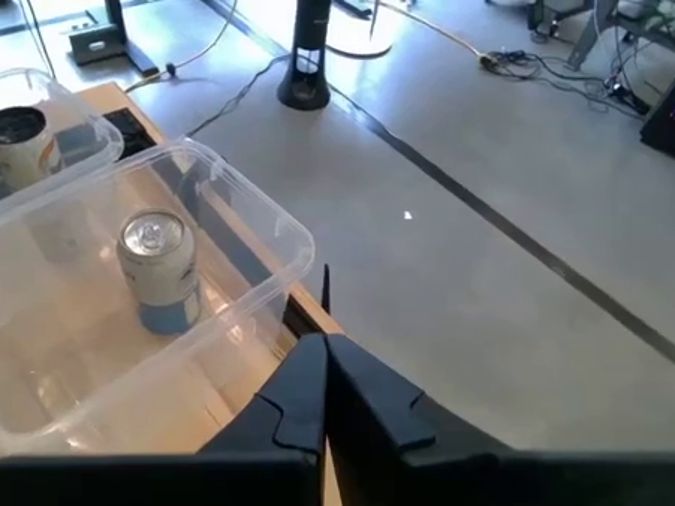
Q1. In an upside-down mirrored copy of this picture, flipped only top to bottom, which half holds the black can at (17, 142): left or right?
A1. Left

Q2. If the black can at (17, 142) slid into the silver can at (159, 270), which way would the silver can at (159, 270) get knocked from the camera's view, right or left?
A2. Right

